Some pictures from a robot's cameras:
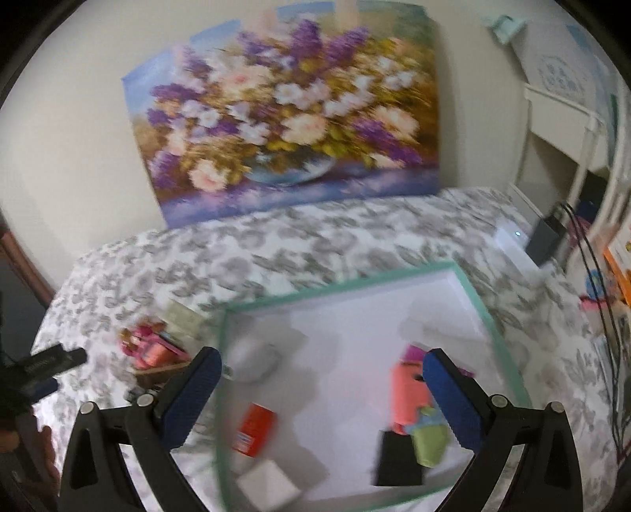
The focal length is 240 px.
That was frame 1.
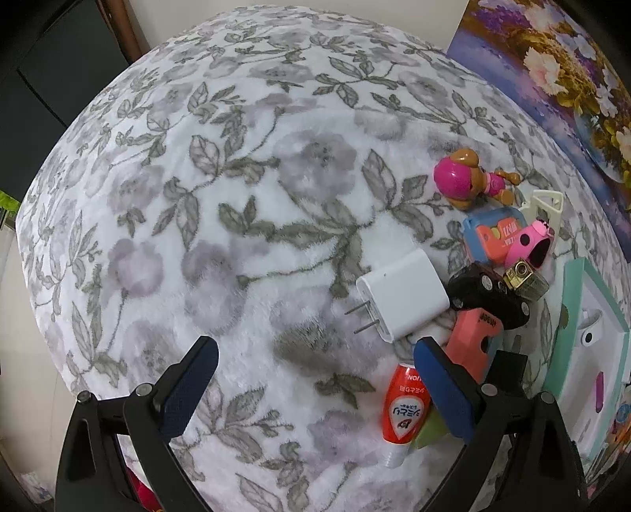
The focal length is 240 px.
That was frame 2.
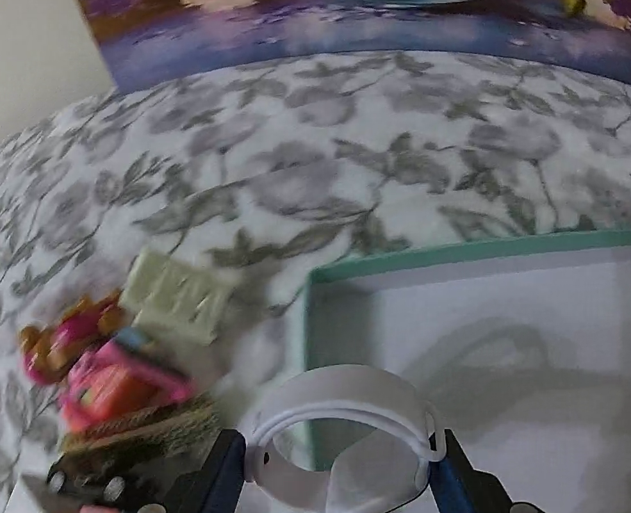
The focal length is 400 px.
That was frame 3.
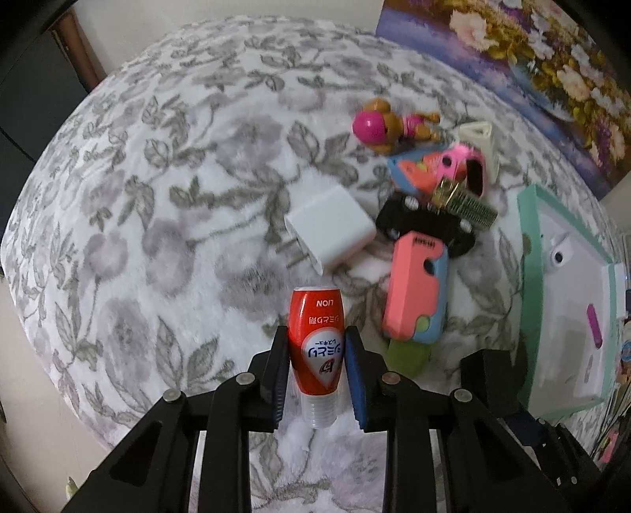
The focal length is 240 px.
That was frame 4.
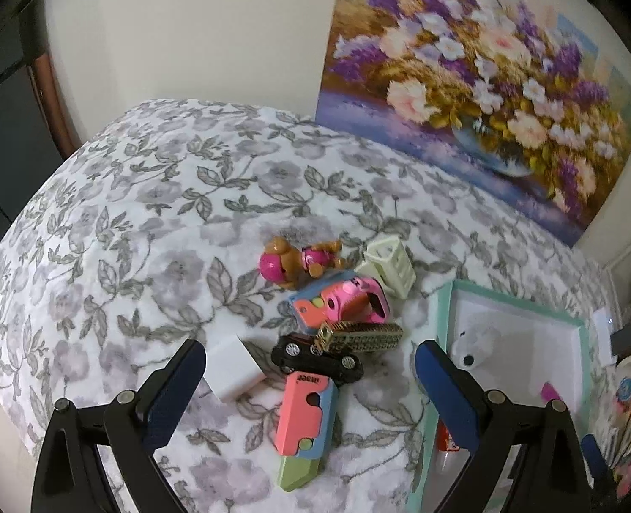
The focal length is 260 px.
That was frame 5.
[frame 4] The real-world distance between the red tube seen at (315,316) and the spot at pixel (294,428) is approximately 88 millimeters.
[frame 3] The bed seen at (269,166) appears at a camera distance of 261 millimeters.
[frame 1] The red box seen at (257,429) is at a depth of 183 millimeters.
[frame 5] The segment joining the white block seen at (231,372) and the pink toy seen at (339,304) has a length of 96 millimeters.
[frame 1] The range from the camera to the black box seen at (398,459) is 144 millimeters.
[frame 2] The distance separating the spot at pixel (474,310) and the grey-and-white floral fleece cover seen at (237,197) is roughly 179 millimeters.
